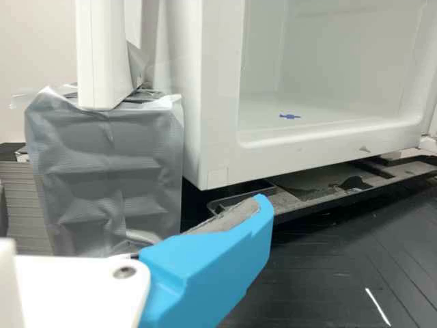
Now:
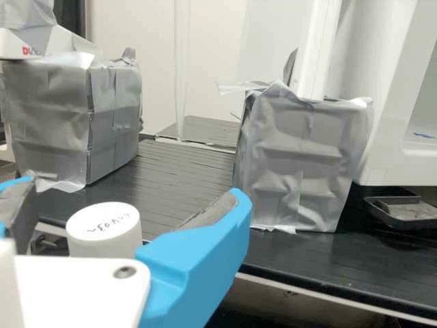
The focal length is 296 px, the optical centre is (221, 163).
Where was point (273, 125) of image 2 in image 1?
[60, 144]
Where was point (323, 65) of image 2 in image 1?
[100, 63]
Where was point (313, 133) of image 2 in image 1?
[116, 146]
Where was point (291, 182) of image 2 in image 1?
[109, 205]
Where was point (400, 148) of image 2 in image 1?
[236, 143]
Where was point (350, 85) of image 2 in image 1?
[176, 77]
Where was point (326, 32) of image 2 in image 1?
[94, 21]
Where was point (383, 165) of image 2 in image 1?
[221, 163]
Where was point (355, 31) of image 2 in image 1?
[169, 13]
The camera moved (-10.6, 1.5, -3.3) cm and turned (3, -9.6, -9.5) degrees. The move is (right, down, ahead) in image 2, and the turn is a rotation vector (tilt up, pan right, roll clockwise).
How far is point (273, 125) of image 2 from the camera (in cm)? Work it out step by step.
Same point in image 1: (60, 144)
Lens distortion: small
Corrected for the turn = (60, 144) rotated by (-3, 9.6, 9.5) degrees = (123, 140)
Shift in x = 123 − 273 = -150 px
Pixels from centre = 123 − 221 = -98 px
Depth = (focal length × move right − pixels from centre × move ahead) / shift = (296 × (-10.6) − (-98) × (-3.3)) / (-150) = (-3137.6 − 323.4) / (-150) = -3461 / (-150) = 23.1 cm
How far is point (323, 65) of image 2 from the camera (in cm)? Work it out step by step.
Same point in image 1: (100, 63)
Lens distortion: small
Corrected for the turn = (100, 63) rotated by (-3, 9.6, 9.5) degrees = (171, 71)
Shift in x = 171 − 323 = -152 px
Pixels from centre = 171 − 221 = -50 px
Depth = (focal length × move right − pixels from centre × move ahead) / shift = (296 × (-10.6) − (-50) × (-3.3)) / (-152) = (-3137.6 − 165) / (-152) = -3302.6 / (-152) = 21.7 cm
